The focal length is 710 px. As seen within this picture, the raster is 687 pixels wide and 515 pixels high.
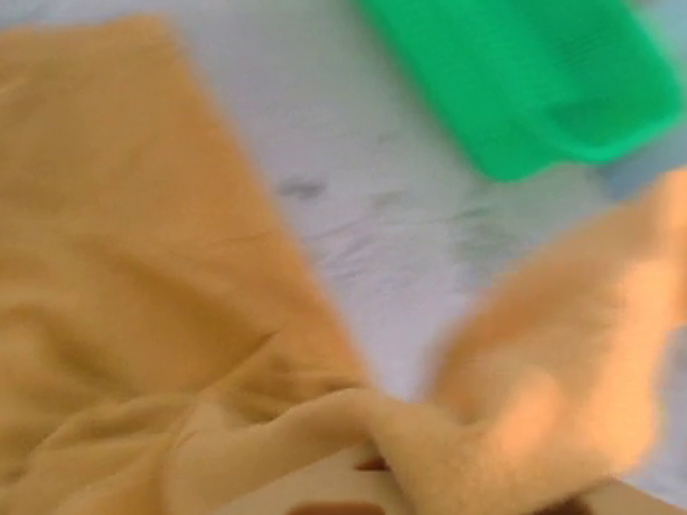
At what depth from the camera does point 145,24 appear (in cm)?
46.3

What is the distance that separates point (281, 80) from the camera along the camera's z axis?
505mm

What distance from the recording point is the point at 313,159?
487 millimetres

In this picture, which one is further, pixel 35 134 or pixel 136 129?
pixel 136 129

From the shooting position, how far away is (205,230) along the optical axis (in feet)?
1.37

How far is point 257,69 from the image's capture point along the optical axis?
498mm

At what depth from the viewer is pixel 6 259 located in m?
0.35

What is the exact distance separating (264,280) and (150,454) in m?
0.13

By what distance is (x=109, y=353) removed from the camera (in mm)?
352

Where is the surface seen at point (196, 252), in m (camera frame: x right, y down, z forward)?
(-0.081, -0.004, 0.406)

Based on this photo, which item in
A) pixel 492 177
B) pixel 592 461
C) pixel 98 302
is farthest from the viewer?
pixel 492 177

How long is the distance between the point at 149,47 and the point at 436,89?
224 millimetres

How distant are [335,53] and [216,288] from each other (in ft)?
0.80

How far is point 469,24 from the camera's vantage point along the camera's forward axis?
0.48 metres

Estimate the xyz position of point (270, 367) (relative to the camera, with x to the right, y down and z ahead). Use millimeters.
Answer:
(-38, 57, 386)

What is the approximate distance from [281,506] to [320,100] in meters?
0.46

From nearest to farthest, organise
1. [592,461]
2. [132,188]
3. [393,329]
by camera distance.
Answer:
[592,461] → [132,188] → [393,329]

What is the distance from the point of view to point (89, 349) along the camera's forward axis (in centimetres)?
34.7

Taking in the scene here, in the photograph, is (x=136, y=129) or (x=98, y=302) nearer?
(x=98, y=302)

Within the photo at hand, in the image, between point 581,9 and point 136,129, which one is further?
point 581,9

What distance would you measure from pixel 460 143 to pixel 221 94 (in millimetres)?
201

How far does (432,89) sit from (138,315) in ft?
1.00

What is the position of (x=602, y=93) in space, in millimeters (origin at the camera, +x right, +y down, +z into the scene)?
(257, -163, 664)
